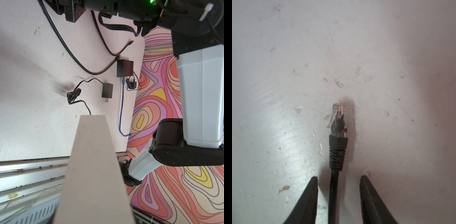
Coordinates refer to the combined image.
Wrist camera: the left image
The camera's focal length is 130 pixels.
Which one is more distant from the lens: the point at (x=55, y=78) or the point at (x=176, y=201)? point at (x=176, y=201)
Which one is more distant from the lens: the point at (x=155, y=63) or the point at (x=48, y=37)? point at (x=155, y=63)
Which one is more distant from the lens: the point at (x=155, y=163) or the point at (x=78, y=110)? point at (x=155, y=163)
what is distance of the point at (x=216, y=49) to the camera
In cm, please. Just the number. 17.6
